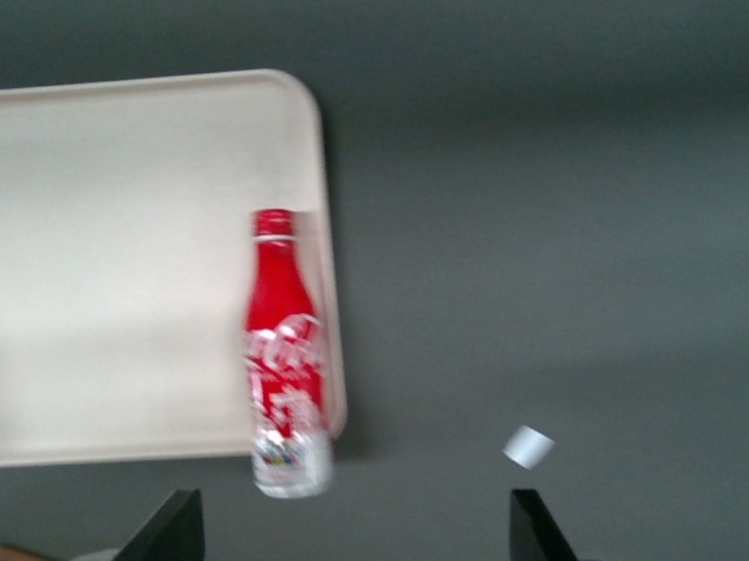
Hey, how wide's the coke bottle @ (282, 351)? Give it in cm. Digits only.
5.2

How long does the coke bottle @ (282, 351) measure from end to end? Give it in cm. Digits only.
19.7

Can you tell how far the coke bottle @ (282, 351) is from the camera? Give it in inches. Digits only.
13.6

